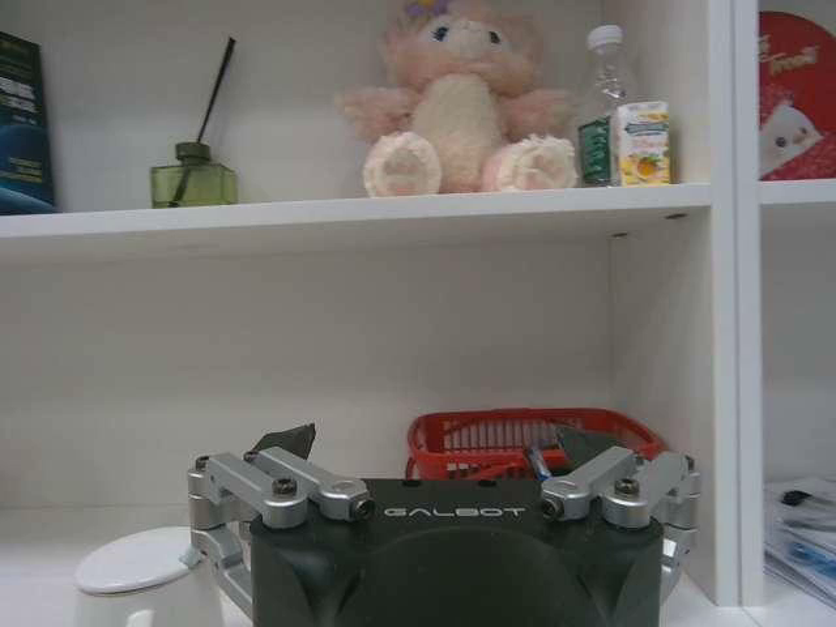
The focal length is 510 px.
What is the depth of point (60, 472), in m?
0.633
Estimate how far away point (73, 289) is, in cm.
62.2
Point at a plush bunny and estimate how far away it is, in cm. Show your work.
Position in the image: (465, 124)
Opposite edges: (338, 101), (558, 91)
Size in the image = sqrt((558 - 338)^2 + (101 - 91)^2) = 220 px
True size ≈ 21.4 cm
Depth = focal length * true size / size in the image = 510 * 21.4 / 220 = 49.6 cm
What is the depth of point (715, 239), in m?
0.374
